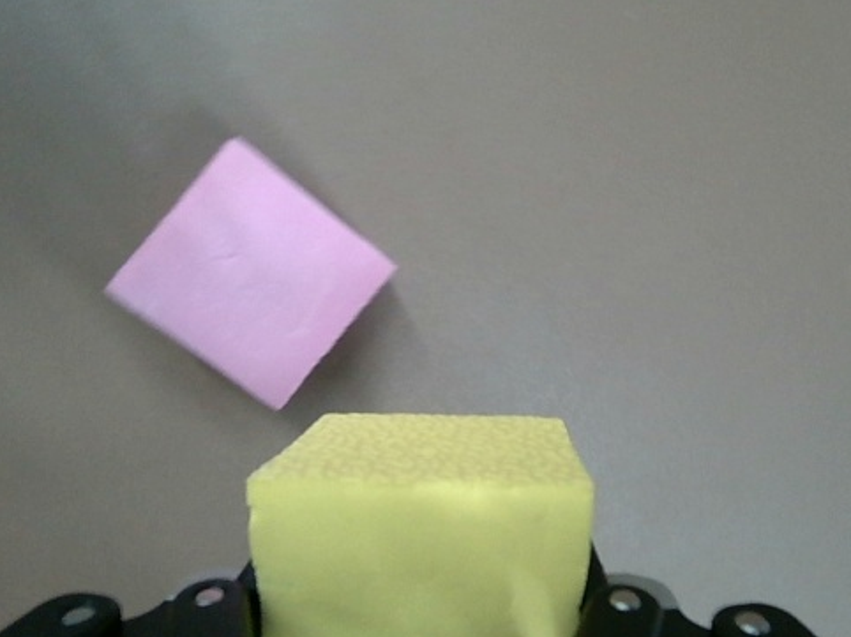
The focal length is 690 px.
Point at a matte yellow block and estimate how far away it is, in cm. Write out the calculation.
Location: (421, 544)
Edge pixels: (255, 565), (587, 565)
Size in the image = 587 - 255 = 332 px
Physical size: about 5.6 cm
Depth = focal length * physical size / size in the image = 690 * 5.6 / 332 = 11.6 cm
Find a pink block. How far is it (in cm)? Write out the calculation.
Location: (251, 276)
Edge pixels: (170, 211), (331, 346)
Size in the image = sqrt((331 - 170)^2 + (346 - 211)^2) = 210 px
Physical size: about 6.2 cm
Depth = focal length * physical size / size in the image = 690 * 6.2 / 210 = 20.4 cm
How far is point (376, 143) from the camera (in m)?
0.269
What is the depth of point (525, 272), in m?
0.289
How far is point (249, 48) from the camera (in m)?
0.255
